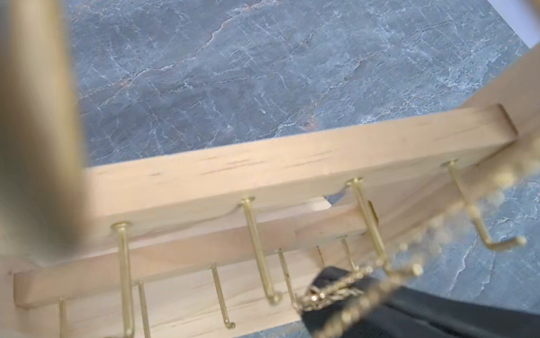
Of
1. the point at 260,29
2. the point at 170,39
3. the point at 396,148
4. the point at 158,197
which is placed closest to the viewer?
the point at 158,197

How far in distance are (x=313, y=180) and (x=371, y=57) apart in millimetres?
340

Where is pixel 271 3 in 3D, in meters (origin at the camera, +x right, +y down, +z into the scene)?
(-0.002, -0.176, 0.420)

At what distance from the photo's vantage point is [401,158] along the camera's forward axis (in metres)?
0.124

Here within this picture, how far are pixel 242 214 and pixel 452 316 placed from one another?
6.2 centimetres

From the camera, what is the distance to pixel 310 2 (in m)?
0.435

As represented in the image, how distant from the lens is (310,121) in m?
0.362

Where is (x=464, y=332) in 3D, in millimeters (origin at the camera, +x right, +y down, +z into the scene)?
(45, 37, 93)

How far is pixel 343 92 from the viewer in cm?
39.0

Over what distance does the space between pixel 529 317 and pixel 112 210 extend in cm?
10.9

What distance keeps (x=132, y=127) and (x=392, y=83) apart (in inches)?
10.88

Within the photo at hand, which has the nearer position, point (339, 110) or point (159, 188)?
point (159, 188)

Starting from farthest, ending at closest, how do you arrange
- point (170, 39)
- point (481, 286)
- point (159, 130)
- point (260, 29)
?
point (260, 29) → point (170, 39) → point (481, 286) → point (159, 130)

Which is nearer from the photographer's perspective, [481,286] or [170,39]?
[481,286]

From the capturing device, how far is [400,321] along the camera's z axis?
3.71 inches

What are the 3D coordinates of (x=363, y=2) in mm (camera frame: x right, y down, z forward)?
(105, -184, 458)

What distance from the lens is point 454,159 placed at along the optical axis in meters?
0.133

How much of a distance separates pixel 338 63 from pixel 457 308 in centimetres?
33.7

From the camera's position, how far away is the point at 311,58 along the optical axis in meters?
0.399

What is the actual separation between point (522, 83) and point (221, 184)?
4.14 inches

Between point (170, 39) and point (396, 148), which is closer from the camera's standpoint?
point (396, 148)

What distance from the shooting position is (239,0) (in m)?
0.409

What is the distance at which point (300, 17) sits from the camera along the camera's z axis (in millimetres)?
422
